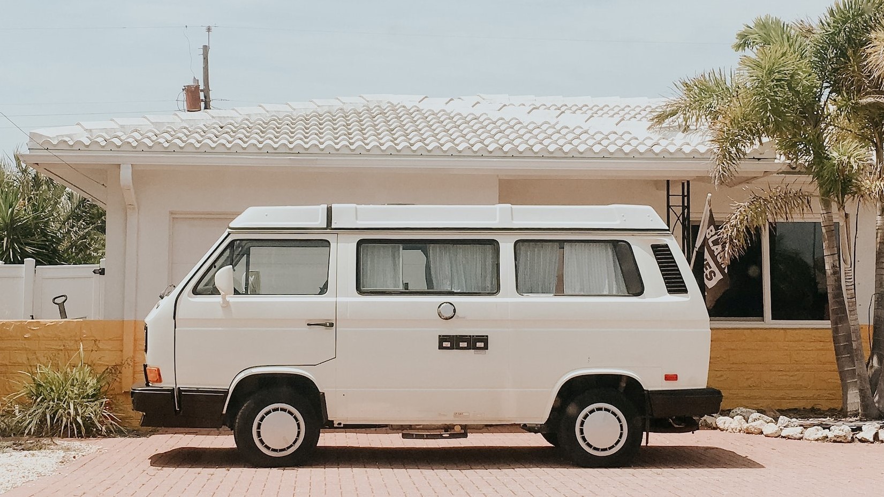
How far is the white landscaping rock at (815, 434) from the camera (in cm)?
1010.9
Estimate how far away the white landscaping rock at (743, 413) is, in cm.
1106.2
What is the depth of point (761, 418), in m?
10.773
